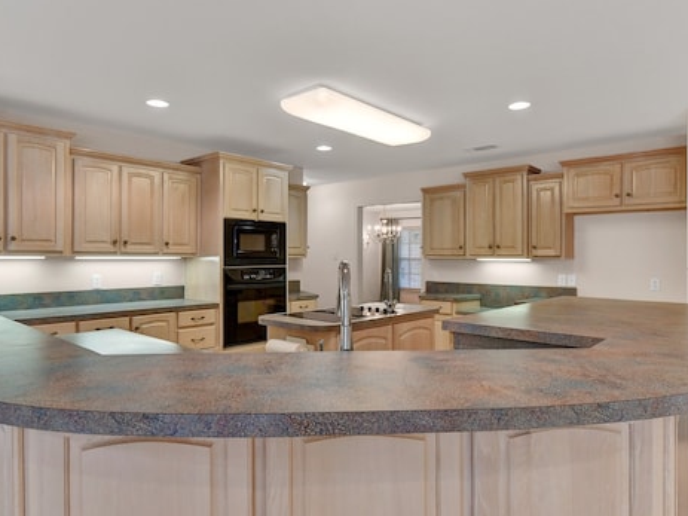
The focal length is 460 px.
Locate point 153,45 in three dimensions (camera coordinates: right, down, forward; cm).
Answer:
(-99, -110, 240)

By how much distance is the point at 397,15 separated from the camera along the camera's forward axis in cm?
209

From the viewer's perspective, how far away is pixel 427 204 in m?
5.60

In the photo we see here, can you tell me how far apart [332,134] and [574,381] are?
11.5 ft

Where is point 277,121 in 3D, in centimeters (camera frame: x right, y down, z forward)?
(-54, -111, 374)

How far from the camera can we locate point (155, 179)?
409 cm

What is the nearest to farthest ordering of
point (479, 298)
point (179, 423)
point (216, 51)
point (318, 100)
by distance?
point (179, 423), point (216, 51), point (318, 100), point (479, 298)

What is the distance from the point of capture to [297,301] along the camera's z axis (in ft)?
17.1

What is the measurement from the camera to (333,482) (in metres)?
0.98

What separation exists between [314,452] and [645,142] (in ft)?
15.0

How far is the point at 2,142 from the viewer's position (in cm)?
317

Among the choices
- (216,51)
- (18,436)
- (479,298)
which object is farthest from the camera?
(479,298)

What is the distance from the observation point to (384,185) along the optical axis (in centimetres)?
634

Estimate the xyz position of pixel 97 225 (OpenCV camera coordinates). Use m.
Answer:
(-1.98, -0.26, 3.73)

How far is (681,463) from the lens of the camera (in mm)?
1261

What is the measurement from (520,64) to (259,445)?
2.52 meters

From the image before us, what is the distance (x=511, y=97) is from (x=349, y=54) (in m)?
1.31

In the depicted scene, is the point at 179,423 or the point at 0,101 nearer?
the point at 179,423

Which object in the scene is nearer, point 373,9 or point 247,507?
point 247,507

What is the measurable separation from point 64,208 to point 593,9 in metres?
3.60

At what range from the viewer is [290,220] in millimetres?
5531

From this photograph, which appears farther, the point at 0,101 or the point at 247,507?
the point at 0,101

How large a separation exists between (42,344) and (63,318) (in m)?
2.03
